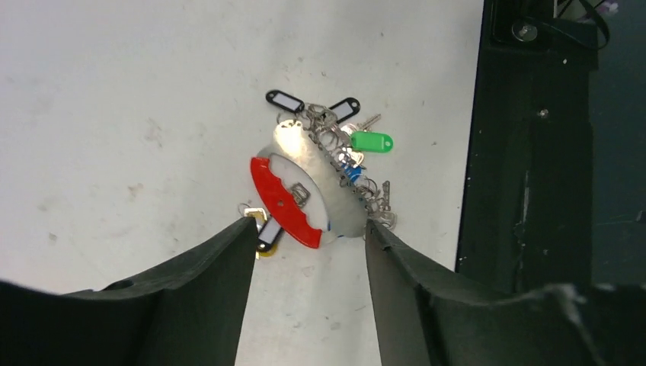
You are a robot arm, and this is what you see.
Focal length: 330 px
Q: Swiping the black base strip away from the gripper: right or left, from the camera's view?
A: Right.
Q: To help someone find the yellow tag seen at column 270, row 251, should I tell them to look left of the green tag seen at column 372, row 142 in the image?
A: Yes.
Q: In a left-right flipped copy of this image, is the gripper to the left or right of the green tag seen at column 372, row 142?
A: Right.
Q: After a horizontal flip of the image, would the yellow tag seen at column 270, row 251 sit on the right side of the black base strip?
A: Yes.
Q: Turn the image a quarter turn anticlockwise: which of the green tag seen at column 372, row 142 or the crescent is then nearer the left-hand edge?
A: The green tag.
